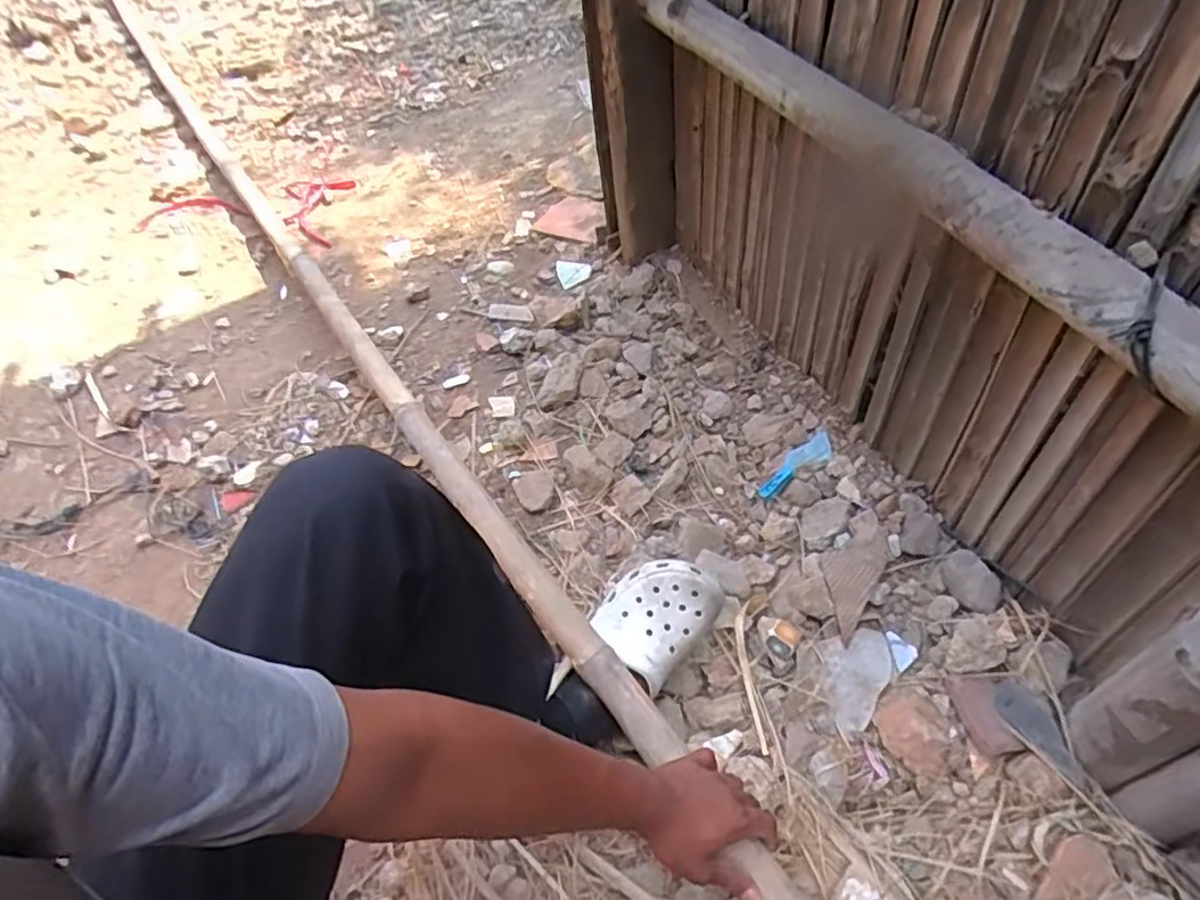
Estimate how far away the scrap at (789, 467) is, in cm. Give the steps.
Edges: (757, 495), (829, 440)
Physical span: about 12.3 cm
Span in pixels = sqrt((829 - 757)^2 + (495 - 440)^2) = 91 px
Focal length: about 680 px
Distance from the camera = focal length * physical span / span in pixels = 680 * 12.3 / 91 = 91.9 cm
